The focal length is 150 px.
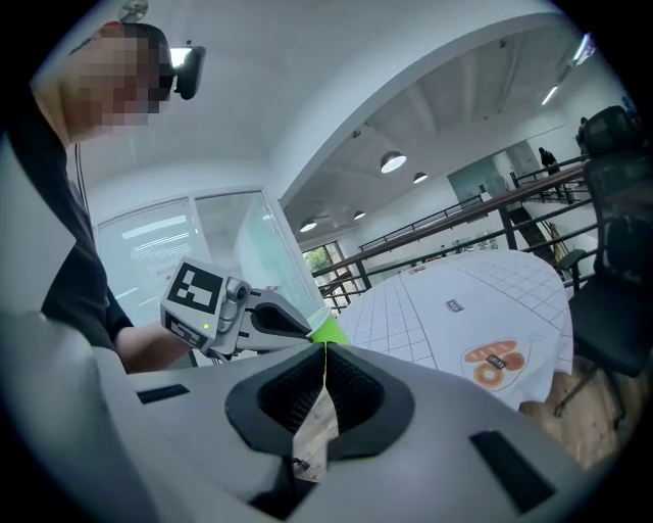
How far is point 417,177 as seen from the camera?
4.485 meters

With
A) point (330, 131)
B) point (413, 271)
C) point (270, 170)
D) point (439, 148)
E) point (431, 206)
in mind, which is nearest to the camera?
point (413, 271)

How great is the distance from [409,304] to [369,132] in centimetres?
433.3

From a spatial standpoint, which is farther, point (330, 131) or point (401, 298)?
point (330, 131)

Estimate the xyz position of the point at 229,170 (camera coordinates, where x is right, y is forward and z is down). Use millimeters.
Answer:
(-1282, 1587, -1280)

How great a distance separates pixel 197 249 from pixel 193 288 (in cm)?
161.9

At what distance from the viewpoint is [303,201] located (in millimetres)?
4976

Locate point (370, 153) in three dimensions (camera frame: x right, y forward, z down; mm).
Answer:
(1292, 3881, -3446)

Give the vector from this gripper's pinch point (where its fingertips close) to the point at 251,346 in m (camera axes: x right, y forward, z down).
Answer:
(-0.084, 0.054, 0.040)

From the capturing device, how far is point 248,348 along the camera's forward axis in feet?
0.523

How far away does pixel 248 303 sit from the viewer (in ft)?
0.637

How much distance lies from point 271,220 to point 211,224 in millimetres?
778

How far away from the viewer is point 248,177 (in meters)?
1.756

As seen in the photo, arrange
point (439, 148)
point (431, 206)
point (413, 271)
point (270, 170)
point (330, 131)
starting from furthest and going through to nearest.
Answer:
point (431, 206) > point (439, 148) > point (270, 170) > point (330, 131) > point (413, 271)

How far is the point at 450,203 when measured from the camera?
186.43 inches

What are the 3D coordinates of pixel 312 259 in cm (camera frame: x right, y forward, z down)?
(-62.4, 631.1, -35.6)

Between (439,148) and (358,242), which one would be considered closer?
(439,148)

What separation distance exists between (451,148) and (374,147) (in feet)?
10.031

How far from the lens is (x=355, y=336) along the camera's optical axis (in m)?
0.590

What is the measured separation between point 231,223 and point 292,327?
7.274ft

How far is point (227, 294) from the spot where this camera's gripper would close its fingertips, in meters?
0.129

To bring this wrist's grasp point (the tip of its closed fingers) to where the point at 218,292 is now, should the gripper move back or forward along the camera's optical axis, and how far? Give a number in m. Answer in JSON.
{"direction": "forward", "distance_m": 0.043}

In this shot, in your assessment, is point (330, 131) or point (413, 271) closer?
point (413, 271)

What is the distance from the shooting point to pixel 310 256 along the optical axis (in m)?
6.279

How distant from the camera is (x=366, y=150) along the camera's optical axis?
3679 millimetres

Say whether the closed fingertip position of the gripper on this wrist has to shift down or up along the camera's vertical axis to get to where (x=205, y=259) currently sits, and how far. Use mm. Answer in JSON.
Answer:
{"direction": "up", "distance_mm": 139}

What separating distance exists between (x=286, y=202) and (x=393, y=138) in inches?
156.04
